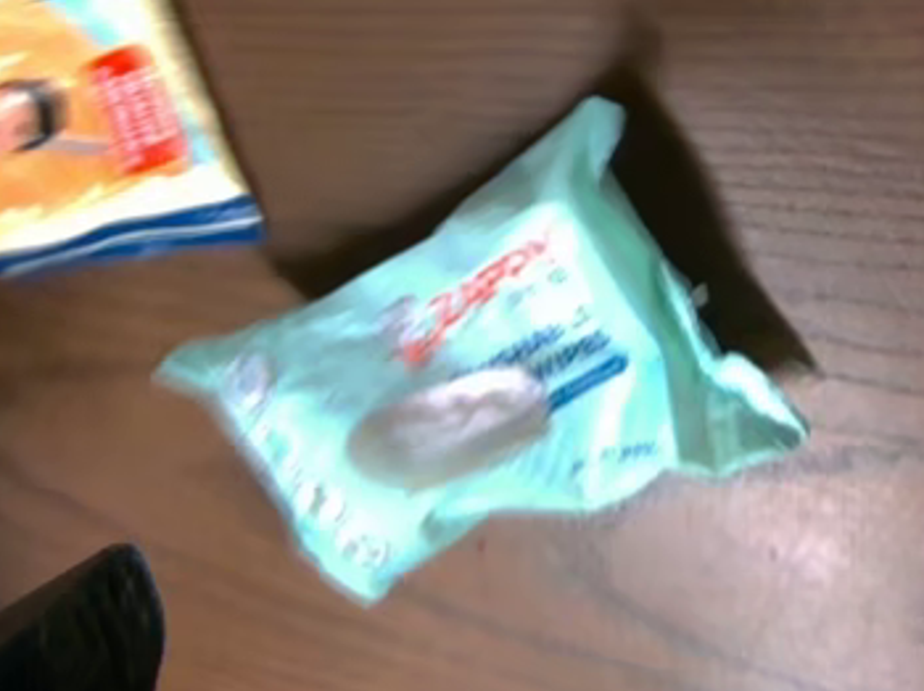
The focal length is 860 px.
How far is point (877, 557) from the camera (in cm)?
19.5
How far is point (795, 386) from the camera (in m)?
0.188
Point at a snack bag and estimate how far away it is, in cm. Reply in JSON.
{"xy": [500, 381], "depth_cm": 16.3}
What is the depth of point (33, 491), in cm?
28.4
